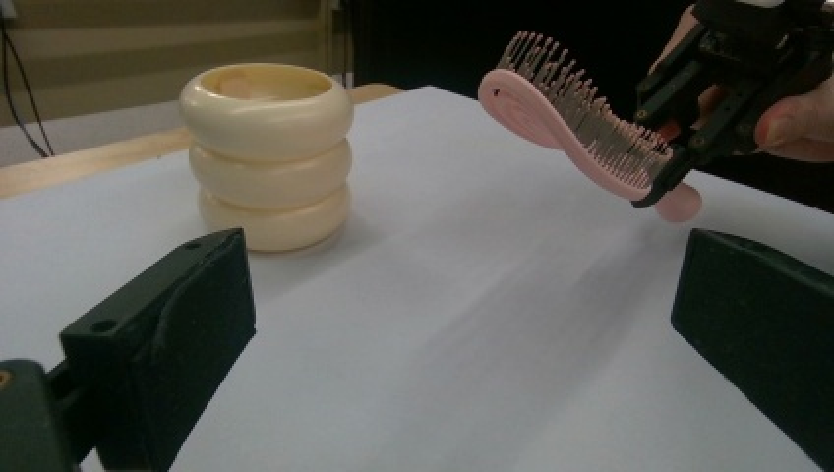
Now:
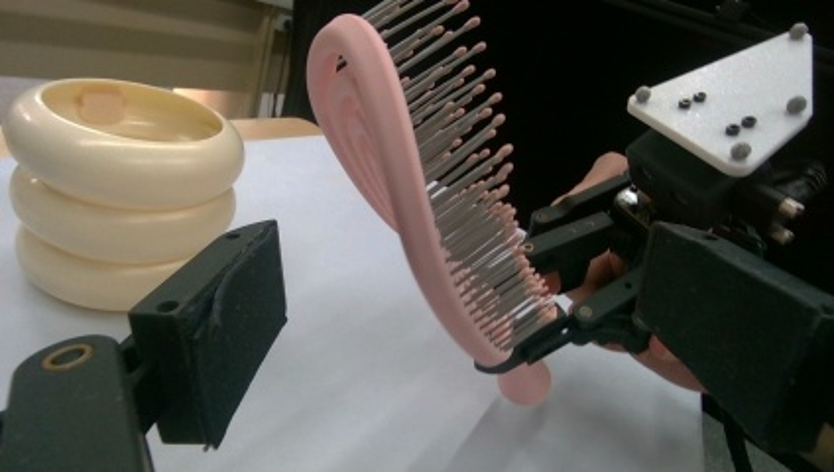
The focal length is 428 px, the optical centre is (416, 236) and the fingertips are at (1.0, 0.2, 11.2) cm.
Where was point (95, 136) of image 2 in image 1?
[243, 104]
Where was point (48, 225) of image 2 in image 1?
[217, 184]
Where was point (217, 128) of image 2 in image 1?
[327, 87]
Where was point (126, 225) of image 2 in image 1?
[273, 176]
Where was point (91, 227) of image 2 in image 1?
[249, 179]
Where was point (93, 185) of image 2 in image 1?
[248, 144]
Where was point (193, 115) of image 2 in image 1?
[305, 81]
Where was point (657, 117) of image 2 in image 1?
out of view
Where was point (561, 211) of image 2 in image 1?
[658, 75]
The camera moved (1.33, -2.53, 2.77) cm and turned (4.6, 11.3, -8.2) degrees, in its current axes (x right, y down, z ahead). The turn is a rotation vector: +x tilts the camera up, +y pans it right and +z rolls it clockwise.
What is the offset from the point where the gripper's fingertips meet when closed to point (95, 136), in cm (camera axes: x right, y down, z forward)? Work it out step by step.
In image 1: (243, 104)
Lens distortion: small
With the camera's turn undone = (243, 104) rotated by (-4.6, -11.3, 8.2) degrees = (162, 98)
Parallax in x = 162 - 95 = 67 px
Pixels from centre = 162 - 416 = -254 px
Depth = (focal length × move right - pixels from centre × move ahead) / parallax = (428 × 1.33 - (-254) × 2.77) / 67 = (569.24 - (-703.58)) / 67 = 1272.82 / 67 = 19.0 cm
Right of the camera ≈ -14.4 cm
Down from the camera ≈ -4.5 cm
From the fingertips = (right, down, depth) - fingertips = (-14.4, -4.5, 19.0) - (1.0, 0.2, 11.2) = (-15.4, -4.7, 7.8) cm
Would closing now pinch that exact spot? no
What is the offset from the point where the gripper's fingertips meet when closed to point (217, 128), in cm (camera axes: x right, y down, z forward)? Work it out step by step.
In image 1: (327, 87)
Lens distortion: small
With the camera's turn undone = (327, 87) rotated by (-4.6, -11.3, 8.2) degrees = (259, 100)
Parallax in x = 259 - 217 = 42 px
Pixels from centre = 259 - 416 = -157 px
Depth = (focal length × move right - pixels from centre × move ahead) / parallax = (428 × 1.33 - (-157) × 2.77) / 42 = (569.24 - (-434.89)) / 42 = 1004.13 / 42 = 23.9 cm
Right of the camera = (x - centre x) × depth / focal length = (217 - 416) × 23.9 / 428 = -11.1 cm
Down from the camera = (y - centre y) × depth / focal length = (128 - 236) × 23.9 / 428 = -6.0 cm
From the fingertips = (right, down, depth) - fingertips = (-11.1, -6.0, 23.9) - (1.0, 0.2, 11.2) = (-12.1, -6.2, 12.7) cm
Would closing now pinch that exact spot? no
